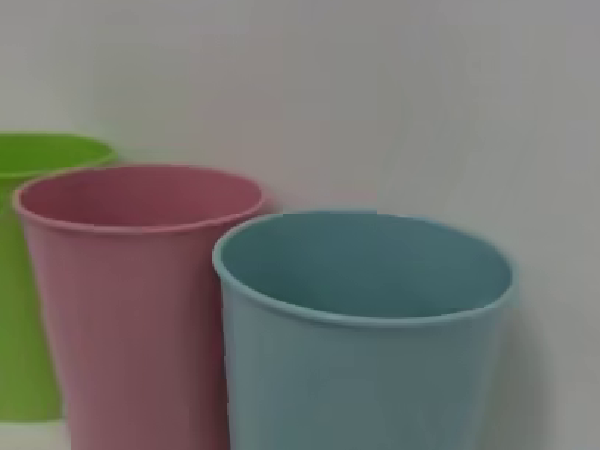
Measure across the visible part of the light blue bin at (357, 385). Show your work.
Actual size ≈ 13.6 cm
Opposite edges: (231, 433), (480, 412)
Size in pixels = sqrt((480 - 231)^2 + (433 - 412)^2) = 250 px
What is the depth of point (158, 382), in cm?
37.3
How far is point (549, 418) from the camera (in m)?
0.392
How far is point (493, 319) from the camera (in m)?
0.264
